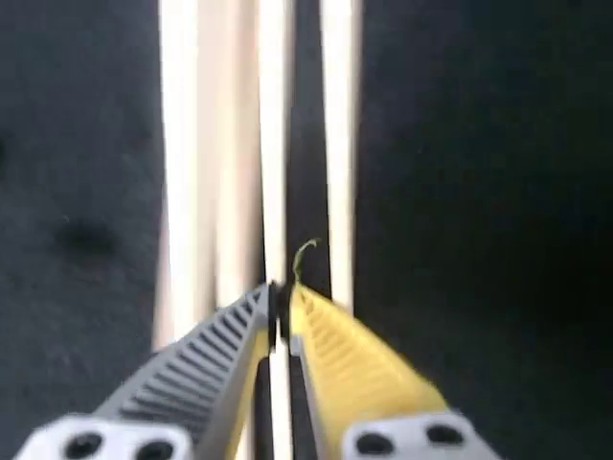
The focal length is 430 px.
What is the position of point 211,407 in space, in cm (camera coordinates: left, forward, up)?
(1.9, 8.6, -3.4)

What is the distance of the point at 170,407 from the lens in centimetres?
8.4

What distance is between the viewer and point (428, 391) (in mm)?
91

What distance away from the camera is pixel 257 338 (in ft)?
0.38

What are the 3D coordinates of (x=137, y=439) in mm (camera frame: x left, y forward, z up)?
(28, 71, -34)

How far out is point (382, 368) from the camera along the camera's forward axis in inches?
3.89

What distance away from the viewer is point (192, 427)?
0.261ft

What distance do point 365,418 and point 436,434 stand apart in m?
0.01

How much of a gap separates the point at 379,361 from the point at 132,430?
5.4 centimetres

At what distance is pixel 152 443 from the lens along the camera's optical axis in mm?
71

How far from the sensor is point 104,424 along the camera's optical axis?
0.244 feet

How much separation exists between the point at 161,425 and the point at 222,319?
0.04 m

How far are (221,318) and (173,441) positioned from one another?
0.05 meters

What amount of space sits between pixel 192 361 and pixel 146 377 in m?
0.01

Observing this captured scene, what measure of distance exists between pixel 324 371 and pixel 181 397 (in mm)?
32

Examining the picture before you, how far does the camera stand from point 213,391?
9.0 centimetres

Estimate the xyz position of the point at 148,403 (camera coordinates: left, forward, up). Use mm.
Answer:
(31, 84, -33)

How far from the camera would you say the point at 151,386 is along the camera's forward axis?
3.52 inches
